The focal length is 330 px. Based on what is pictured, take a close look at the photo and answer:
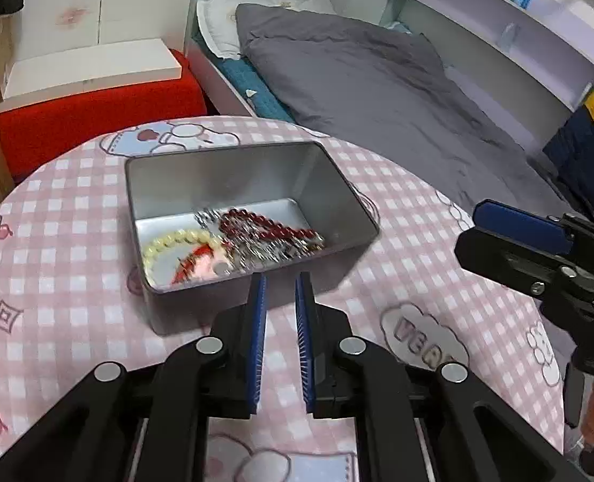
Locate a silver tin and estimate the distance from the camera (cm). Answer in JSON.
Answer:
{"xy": [347, 212], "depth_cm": 22.6}

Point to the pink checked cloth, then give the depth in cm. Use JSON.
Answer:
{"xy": [64, 298], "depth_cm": 17.5}

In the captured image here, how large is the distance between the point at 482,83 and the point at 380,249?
60.65 inches

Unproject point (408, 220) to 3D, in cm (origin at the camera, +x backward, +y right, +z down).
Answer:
(-32.5, 11.4, -1.9)

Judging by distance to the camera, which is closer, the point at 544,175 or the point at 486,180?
the point at 486,180

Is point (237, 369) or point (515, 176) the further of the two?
point (515, 176)

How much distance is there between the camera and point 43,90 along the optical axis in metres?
0.708

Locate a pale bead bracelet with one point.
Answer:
[171, 241]

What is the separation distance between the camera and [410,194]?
1.159 feet

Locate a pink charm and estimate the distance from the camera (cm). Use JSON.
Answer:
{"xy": [208, 267], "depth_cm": 22.1}

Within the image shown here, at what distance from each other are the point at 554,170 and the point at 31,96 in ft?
6.425

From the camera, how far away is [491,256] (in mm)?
113

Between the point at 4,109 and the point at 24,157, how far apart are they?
0.580 ft

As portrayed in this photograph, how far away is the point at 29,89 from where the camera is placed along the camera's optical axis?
688 millimetres

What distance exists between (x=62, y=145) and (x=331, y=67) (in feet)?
3.055

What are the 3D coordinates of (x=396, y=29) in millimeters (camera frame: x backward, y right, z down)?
(-1534, 583, -1175)

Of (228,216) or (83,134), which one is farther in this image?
(83,134)

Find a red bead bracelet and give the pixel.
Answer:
(267, 224)

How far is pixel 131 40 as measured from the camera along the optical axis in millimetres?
1010

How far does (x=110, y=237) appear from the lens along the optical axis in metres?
0.213

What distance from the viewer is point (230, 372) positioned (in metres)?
0.076

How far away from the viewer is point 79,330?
168mm
